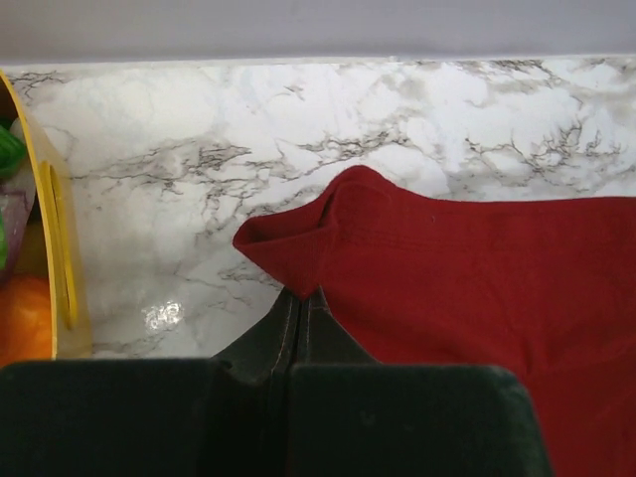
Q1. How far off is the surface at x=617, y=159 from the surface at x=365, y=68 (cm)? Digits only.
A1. 30.0

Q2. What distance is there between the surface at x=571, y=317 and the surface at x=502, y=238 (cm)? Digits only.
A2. 7.9

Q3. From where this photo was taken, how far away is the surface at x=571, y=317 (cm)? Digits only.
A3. 28.5

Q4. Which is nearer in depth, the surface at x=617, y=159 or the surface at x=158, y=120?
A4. surface at x=158, y=120

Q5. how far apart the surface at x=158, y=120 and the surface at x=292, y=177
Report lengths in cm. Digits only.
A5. 11.0

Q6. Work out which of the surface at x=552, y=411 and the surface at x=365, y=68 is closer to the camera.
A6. surface at x=552, y=411

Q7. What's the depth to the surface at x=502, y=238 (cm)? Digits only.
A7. 28.4

